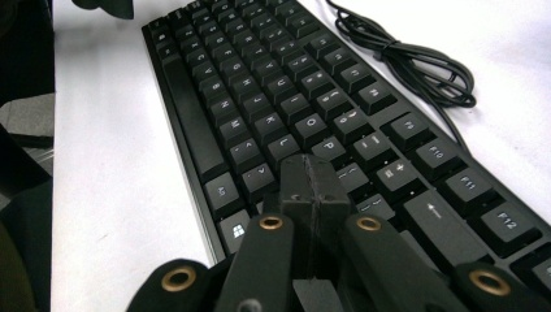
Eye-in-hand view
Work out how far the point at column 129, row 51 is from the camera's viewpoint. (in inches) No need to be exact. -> 11 inches
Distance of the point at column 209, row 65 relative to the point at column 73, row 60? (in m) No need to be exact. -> 0.17 metres
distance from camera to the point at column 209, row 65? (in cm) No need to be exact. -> 20 centimetres
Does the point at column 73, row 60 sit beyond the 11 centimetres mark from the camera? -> yes
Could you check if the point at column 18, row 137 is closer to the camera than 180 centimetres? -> yes
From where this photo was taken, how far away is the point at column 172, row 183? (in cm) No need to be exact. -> 18 centimetres
